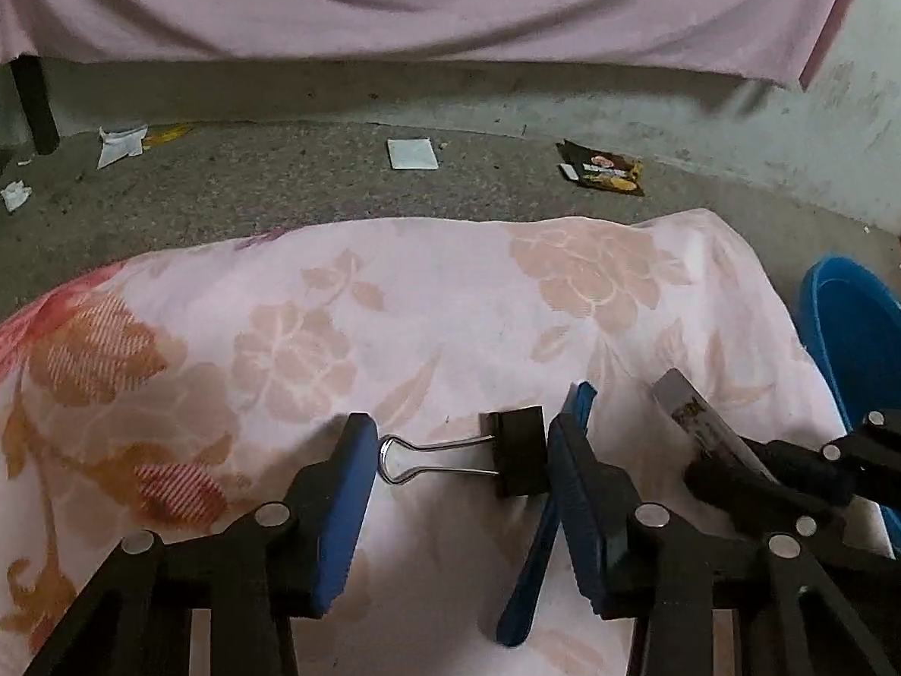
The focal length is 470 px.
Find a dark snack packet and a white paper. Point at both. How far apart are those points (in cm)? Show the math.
Dark snack packet: pixel (604, 170), depth ≈ 106.5 cm
White paper: pixel (412, 153), depth ≈ 94.7 cm
Difference in the image plane ≈ 45.4 cm
Depth difference = 106.5 − 94.7 = 11.8 cm
Distance = √(difference in the image plane² + depth difference²) = √(45.4² + 11.8²) = 46.9 cm
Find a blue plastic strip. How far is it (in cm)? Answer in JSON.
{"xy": [543, 544], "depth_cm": 11.5}
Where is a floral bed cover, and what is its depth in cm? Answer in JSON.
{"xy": [190, 343], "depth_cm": 11.6}
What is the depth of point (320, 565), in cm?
6.8
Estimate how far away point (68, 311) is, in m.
0.112
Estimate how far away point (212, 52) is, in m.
0.634
